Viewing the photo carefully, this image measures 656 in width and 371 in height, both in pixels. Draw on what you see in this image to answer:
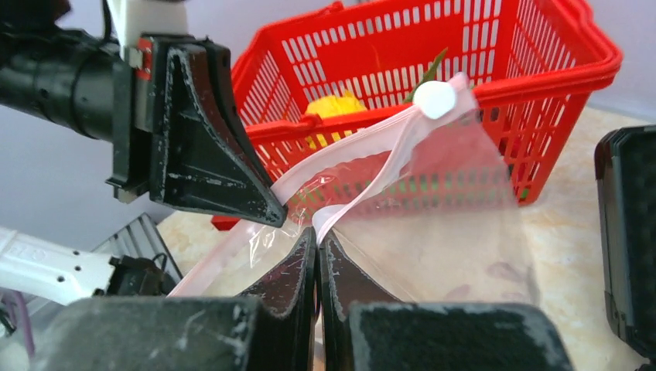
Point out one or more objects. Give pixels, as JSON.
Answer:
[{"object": "white slider", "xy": [435, 99]}]

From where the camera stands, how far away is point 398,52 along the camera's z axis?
0.599 meters

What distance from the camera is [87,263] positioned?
409 millimetres

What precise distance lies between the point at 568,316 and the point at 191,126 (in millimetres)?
444

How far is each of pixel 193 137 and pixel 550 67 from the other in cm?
43.1

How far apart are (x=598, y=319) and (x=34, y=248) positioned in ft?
2.136

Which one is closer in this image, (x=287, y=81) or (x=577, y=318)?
(x=577, y=318)

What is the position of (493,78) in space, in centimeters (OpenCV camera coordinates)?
(30.1, -20.0, 60.7)

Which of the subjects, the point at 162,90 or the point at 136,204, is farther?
the point at 136,204

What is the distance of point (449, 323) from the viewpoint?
0.105 feet

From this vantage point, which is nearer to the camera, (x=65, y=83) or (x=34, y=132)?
(x=65, y=83)

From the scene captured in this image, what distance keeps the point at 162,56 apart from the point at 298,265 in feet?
0.459

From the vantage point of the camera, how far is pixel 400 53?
0.600m

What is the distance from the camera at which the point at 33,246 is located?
1.264ft

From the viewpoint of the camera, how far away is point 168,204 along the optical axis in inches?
8.47

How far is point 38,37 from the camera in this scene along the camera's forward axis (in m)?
0.189

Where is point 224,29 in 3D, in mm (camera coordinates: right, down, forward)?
(-212, -323, 679)

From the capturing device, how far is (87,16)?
21.14 inches
